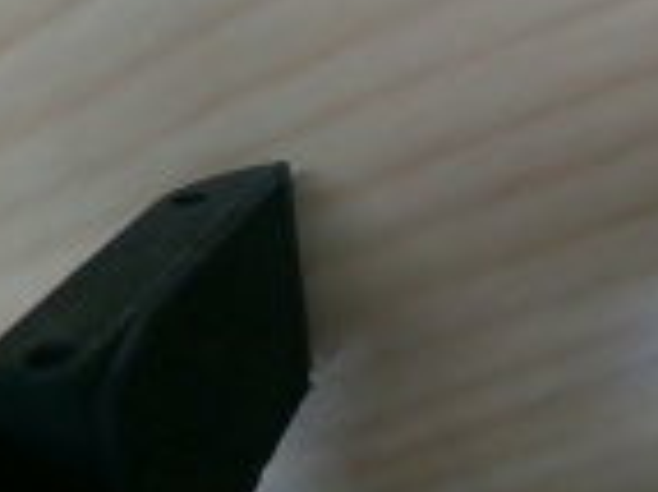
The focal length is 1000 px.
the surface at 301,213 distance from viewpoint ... 103 mm.
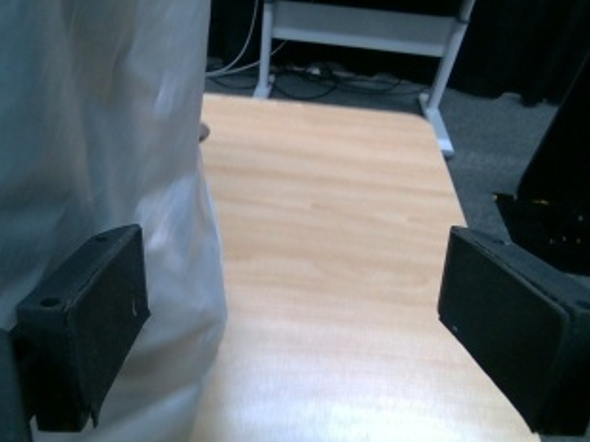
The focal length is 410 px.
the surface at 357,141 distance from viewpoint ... 410 mm.
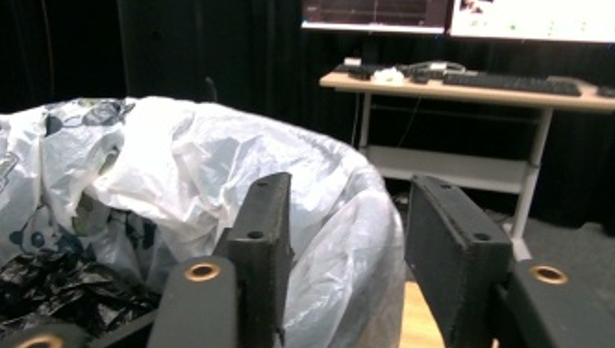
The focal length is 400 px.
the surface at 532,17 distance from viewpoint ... 1457 mm.
